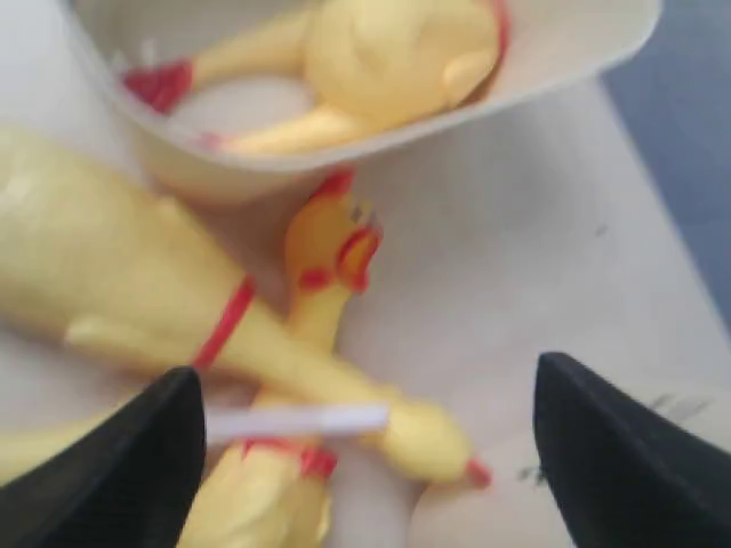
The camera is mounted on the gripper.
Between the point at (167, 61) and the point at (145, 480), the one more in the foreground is the point at (145, 480).
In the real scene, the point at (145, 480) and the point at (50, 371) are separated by 22.4 centimeters, point to point.
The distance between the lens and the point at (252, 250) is 30.5 centimeters.
